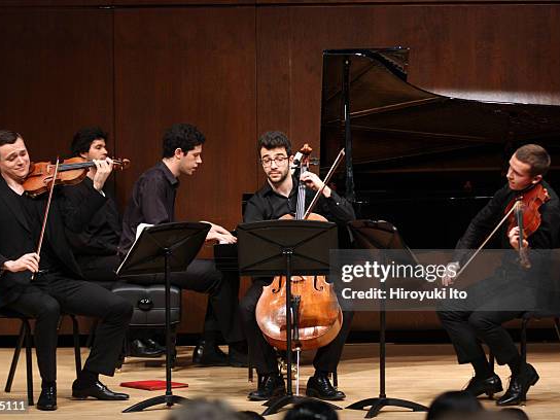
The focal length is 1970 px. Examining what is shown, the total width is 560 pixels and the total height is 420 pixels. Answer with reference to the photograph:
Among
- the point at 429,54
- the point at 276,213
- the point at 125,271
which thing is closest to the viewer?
the point at 125,271

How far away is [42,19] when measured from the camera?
12.9m

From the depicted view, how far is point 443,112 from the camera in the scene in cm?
1147

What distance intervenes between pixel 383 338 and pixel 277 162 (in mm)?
1540

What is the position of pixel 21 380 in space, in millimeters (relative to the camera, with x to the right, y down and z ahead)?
(-1363, 897, 10378)

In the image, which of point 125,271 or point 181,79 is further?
point 181,79

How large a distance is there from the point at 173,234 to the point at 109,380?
2226 mm

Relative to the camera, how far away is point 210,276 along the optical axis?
436 inches

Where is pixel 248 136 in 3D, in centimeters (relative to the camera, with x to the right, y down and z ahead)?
(-21, -49, 1301)

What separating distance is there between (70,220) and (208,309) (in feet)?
8.18

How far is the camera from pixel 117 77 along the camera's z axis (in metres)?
12.9

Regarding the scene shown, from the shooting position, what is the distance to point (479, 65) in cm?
1286

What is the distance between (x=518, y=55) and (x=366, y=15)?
1.02 m

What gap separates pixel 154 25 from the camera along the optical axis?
12903 mm

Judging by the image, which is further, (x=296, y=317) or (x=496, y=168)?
(x=496, y=168)

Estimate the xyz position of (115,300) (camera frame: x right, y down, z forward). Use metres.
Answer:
(-0.75, 0.41, 9.01)

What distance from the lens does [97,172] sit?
29.8ft

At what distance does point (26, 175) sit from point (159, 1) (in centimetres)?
405

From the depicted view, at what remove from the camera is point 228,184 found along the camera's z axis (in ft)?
42.9

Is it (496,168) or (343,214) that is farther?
(496,168)

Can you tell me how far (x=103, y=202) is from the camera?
9.25 m

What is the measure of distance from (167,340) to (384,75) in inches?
115

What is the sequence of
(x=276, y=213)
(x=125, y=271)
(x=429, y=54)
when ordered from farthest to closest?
1. (x=429, y=54)
2. (x=276, y=213)
3. (x=125, y=271)
